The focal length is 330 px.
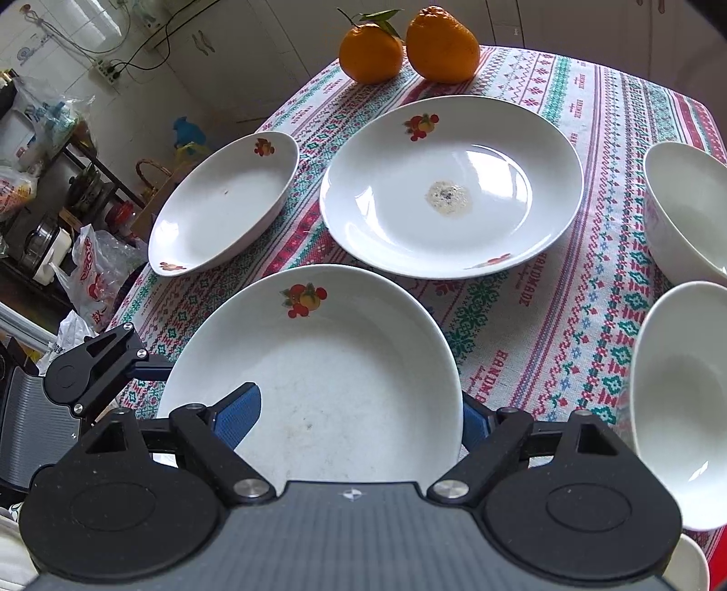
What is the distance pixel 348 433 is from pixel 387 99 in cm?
34.5

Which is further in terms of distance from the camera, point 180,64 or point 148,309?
point 180,64

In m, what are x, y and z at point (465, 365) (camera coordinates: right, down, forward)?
(0.061, 0.029, 0.175)

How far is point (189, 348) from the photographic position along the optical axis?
0.180 meters

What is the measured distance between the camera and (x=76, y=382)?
17.3 cm

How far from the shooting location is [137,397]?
0.833ft

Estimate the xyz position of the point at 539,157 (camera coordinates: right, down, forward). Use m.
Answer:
(0.134, -0.111, 0.198)

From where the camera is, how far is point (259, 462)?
15.6 cm

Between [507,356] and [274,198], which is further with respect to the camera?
[274,198]

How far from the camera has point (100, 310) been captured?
103.9 cm

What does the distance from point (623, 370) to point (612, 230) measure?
0.097 meters

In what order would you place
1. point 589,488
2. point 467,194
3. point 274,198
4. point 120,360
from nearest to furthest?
point 589,488 < point 120,360 < point 467,194 < point 274,198

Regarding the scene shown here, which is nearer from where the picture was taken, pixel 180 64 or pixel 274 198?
pixel 274 198

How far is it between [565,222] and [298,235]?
0.645ft

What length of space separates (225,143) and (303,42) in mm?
775

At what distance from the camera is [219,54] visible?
3.716ft

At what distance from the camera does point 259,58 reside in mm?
1106

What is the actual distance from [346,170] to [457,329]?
14.8cm

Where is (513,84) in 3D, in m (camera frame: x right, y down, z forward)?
(0.174, -0.244, 0.273)

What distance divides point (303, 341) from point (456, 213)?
0.444 ft

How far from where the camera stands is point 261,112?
145.8cm

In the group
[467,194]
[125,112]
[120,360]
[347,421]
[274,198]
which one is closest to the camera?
[347,421]

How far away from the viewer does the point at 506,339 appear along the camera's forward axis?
173 millimetres
